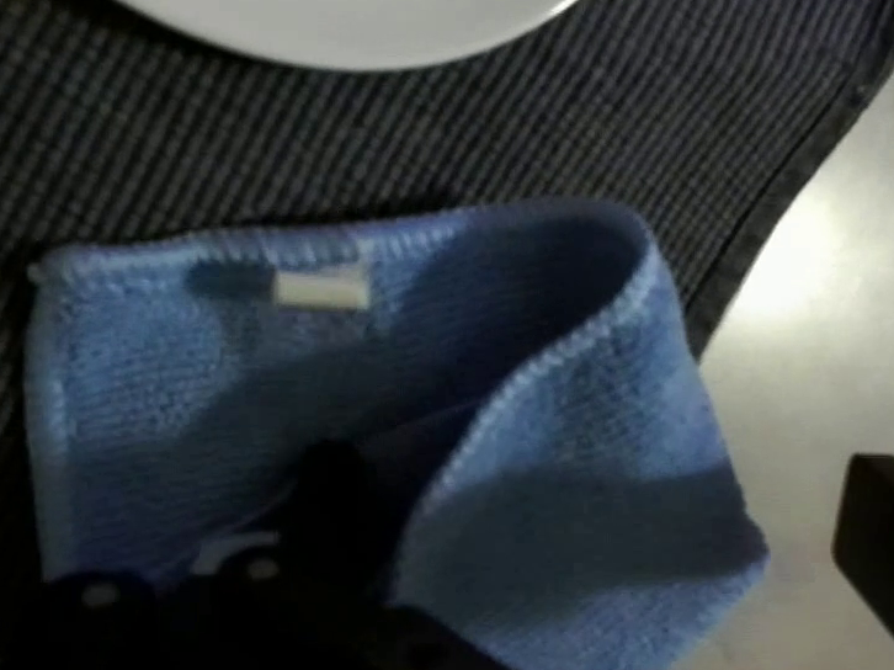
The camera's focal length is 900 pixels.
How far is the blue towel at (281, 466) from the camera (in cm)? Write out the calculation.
True size ≈ 11.0 cm
Opposite edges: (37, 489), (717, 426)
Apparent size = √((717 - 37)² + (489 - 426)²) = 683 px
Depth = focal length × true size / apparent size = 900 × 11.0 / 683 = 14.5 cm
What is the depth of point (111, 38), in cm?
13.6
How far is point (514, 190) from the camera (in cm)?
16.4
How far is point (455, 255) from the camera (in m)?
0.152
